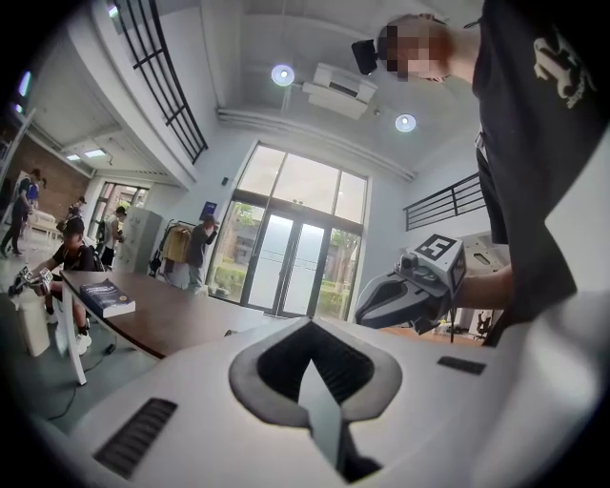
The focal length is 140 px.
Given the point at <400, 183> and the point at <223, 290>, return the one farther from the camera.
the point at <400, 183>
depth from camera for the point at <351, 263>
3.57 m
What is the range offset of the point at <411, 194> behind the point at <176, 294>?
2.99 m
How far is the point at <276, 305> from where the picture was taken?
3.10 m
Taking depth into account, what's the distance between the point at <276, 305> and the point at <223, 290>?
1.29 m
